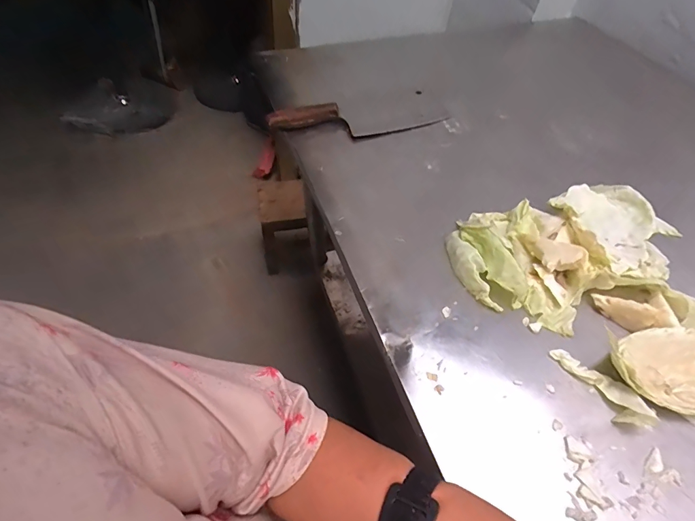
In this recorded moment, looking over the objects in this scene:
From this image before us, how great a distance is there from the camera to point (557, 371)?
0.390 m

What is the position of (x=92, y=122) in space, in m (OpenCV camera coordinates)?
(-1.283, -0.692, 2.015)

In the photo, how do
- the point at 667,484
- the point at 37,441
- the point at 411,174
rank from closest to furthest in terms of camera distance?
the point at 37,441 < the point at 667,484 < the point at 411,174

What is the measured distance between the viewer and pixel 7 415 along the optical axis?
0.152 m

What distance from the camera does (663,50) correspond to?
2.898ft

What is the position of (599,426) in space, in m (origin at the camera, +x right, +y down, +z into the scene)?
(0.225, 0.149, 0.358)

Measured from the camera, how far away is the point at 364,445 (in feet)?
1.012

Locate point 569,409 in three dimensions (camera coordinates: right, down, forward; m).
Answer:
(0.203, 0.136, 0.366)

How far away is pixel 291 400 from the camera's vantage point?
0.326 m

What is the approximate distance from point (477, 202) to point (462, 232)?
0.087m

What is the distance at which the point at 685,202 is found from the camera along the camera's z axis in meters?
0.566

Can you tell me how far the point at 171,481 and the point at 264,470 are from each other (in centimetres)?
9.4

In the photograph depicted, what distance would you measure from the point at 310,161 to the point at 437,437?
15.82 inches

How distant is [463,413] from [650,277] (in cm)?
28.0

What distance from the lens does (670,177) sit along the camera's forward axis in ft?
1.980

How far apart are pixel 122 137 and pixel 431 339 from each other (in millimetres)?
2203

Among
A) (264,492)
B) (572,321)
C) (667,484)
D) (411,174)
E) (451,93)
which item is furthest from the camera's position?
(451,93)

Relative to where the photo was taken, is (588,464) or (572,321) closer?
(588,464)

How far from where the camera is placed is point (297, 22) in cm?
144.2

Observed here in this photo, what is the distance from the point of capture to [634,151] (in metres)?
0.646

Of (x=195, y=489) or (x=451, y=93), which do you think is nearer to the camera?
(x=195, y=489)

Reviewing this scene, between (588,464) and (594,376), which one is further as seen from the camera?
(594,376)

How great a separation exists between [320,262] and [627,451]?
0.985 meters
